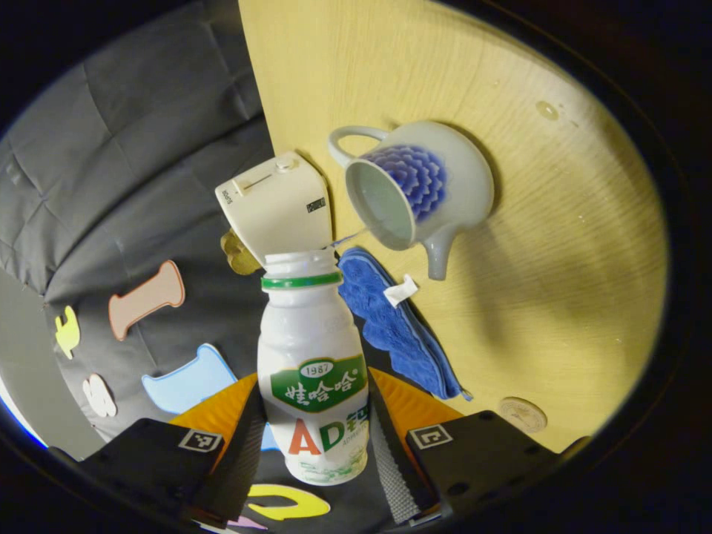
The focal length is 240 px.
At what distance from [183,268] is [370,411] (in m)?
0.569

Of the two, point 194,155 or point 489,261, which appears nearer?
point 489,261

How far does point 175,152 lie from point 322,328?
27.48 inches

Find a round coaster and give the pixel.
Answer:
(523, 414)

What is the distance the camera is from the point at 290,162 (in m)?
0.325

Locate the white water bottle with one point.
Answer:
(313,355)

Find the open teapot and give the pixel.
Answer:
(428, 186)

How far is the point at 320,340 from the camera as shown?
0.094 m

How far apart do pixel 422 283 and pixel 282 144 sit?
368 mm

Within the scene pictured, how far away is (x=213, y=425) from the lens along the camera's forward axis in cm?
6.5

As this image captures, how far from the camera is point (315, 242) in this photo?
1.417 feet

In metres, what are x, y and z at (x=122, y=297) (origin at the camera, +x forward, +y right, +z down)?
(0.422, -0.657, 0.097)

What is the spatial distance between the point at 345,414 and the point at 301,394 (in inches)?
1.09

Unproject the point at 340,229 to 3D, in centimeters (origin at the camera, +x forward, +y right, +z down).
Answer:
(41.6, -2.6, -7.6)

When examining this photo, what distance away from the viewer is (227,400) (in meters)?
0.087

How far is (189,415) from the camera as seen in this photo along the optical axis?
0.067 metres

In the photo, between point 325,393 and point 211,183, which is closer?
point 325,393

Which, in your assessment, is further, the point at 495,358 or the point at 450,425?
the point at 495,358

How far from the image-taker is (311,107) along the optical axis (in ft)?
0.735

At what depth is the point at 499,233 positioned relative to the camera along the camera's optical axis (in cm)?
14.0
